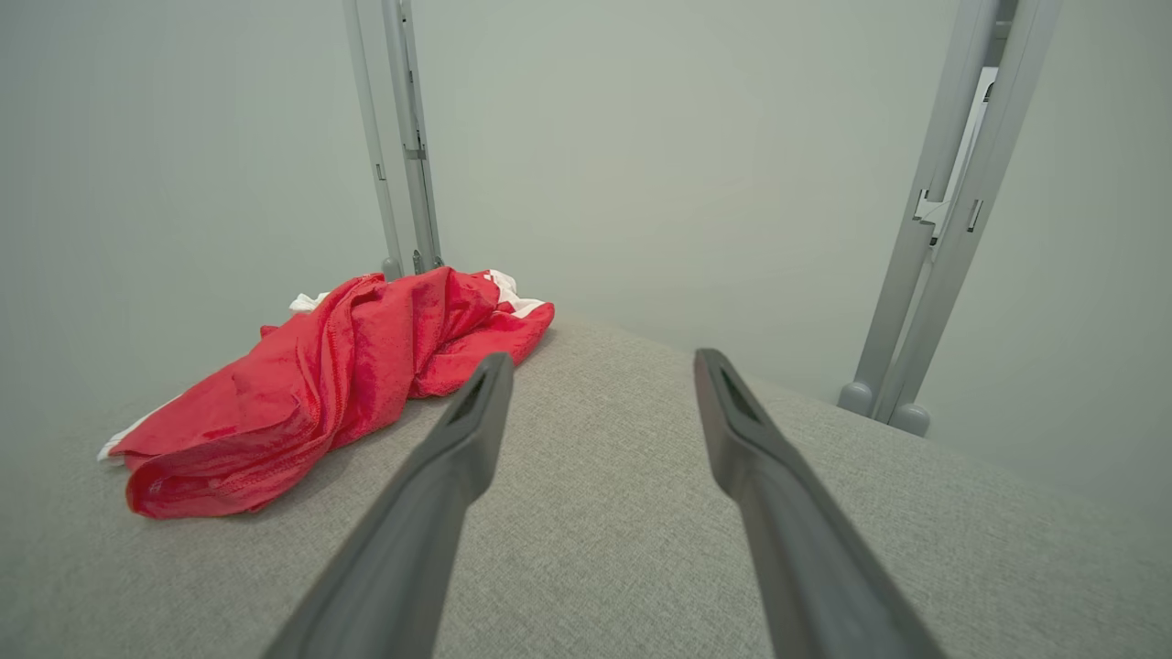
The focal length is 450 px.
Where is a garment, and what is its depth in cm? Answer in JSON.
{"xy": [338, 376], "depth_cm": 30.2}
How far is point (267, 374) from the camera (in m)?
0.306
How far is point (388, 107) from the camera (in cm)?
97.5
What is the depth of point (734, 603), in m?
0.202
